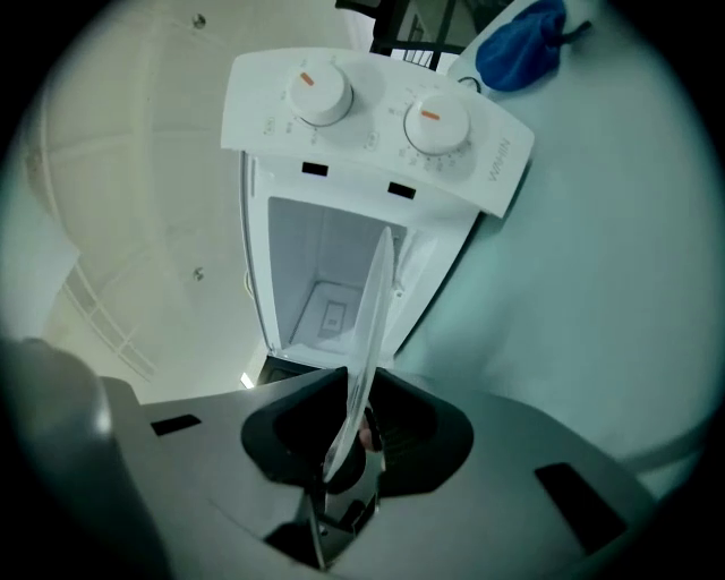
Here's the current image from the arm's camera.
The camera's distance to the spot at (330,213) comes out to 39.8 cm.
Of the spot at (494,219) and the spot at (223,253), nearest the camera position is the spot at (494,219).
The spot at (445,156) is at a depth of 9.9 cm.
From the lens, the spot at (309,165) is about 12.9 cm away.
Relative to the camera, the spot at (223,192) sits at a depth of 220.8 cm.
By my estimate, the spot at (221,203) is 225.1 cm from the camera.
